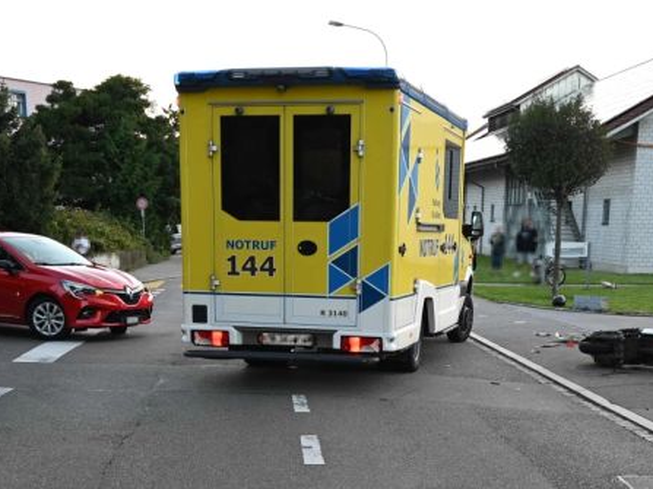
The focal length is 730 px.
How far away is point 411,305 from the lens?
25.5ft

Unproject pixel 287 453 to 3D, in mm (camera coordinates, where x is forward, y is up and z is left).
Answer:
(5567, -1596, 303)

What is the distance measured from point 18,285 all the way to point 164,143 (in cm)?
2569

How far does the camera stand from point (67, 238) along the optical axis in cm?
2429

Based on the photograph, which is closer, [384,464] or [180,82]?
[384,464]

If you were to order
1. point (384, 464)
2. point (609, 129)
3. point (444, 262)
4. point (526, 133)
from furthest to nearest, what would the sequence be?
point (609, 129) > point (526, 133) > point (444, 262) > point (384, 464)

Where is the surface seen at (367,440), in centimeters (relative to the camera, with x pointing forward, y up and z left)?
(600, -160, -33)

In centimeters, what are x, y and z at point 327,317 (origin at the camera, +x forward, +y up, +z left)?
(725, -72, -1)

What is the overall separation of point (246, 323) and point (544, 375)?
3854 mm

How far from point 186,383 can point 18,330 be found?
4.98 metres

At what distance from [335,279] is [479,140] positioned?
125ft

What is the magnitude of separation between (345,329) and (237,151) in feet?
6.81

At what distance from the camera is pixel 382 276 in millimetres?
7161

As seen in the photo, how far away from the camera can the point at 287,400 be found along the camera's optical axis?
7.30 meters

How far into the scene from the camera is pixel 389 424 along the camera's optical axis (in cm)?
650

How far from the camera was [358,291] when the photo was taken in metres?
7.17

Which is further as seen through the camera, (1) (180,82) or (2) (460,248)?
(2) (460,248)

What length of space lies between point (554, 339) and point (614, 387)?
3548 millimetres

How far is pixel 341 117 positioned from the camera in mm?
7094

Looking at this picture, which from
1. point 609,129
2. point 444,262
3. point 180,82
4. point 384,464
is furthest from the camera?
point 609,129

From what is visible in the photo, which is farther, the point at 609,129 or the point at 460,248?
the point at 609,129

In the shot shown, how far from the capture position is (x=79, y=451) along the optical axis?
17.9 ft

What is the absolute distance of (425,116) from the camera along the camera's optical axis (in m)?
8.12
